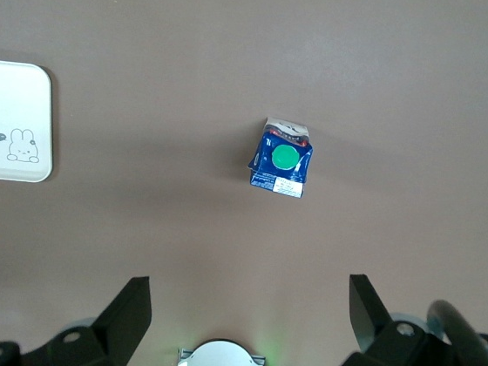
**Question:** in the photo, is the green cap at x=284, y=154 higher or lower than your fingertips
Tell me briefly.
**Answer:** The green cap at x=284, y=154 is higher in the photo.

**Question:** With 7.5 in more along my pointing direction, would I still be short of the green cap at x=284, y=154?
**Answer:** Yes

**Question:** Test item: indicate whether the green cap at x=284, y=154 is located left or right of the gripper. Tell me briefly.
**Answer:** The green cap at x=284, y=154 lies to the gripper's right.

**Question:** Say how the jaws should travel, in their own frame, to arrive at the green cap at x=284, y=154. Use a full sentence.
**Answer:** Move the gripper 1.2 in right, 1.3 in up and 11.1 in forward.

